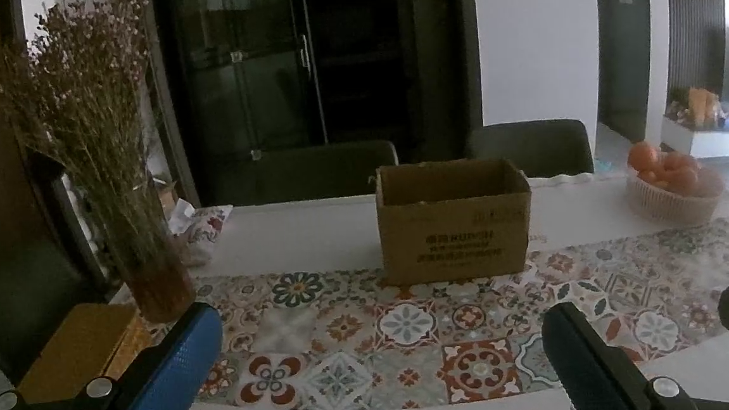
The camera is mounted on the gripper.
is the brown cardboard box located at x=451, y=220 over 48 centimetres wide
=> No
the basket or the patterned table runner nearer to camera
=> patterned table runner
